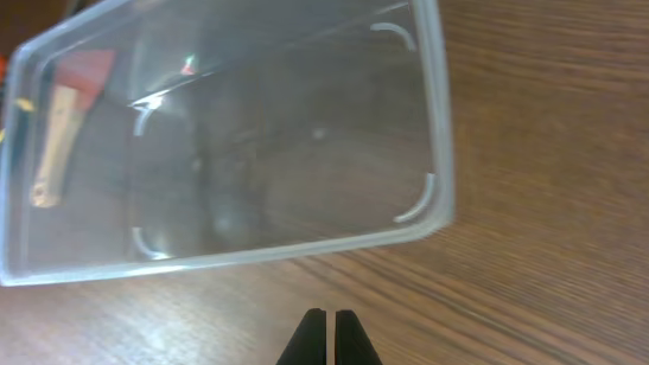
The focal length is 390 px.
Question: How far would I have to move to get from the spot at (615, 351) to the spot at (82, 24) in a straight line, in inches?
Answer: 15.6 inches

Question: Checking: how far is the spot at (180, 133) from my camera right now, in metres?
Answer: 0.355 metres

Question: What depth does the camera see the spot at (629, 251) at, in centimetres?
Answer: 19.9 centimetres

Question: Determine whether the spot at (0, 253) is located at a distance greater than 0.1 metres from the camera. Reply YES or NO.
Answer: YES

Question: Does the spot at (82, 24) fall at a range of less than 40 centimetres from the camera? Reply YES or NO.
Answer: YES

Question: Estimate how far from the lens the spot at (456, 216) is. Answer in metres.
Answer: 0.240 metres

